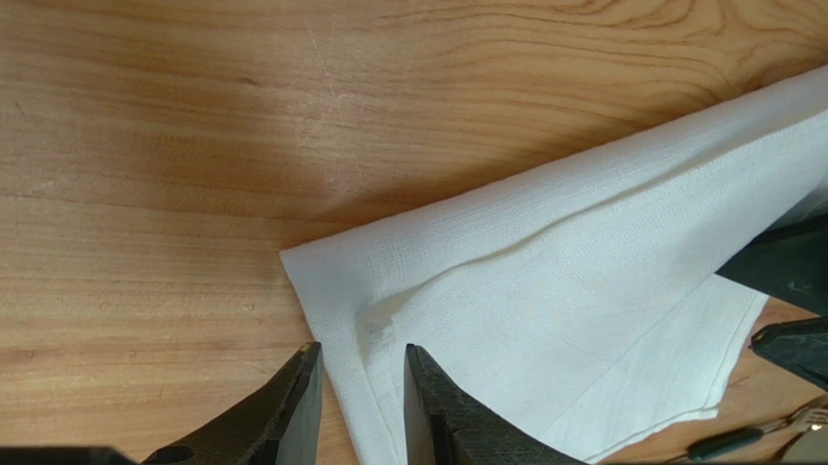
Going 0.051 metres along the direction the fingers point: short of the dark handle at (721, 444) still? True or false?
true
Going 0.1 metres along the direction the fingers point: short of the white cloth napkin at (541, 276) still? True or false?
false
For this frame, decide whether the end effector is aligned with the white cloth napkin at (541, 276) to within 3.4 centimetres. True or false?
false
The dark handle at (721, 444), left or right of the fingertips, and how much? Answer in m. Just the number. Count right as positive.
+0.291
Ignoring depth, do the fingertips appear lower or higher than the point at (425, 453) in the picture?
higher
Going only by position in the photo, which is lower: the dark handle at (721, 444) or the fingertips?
the dark handle at (721, 444)
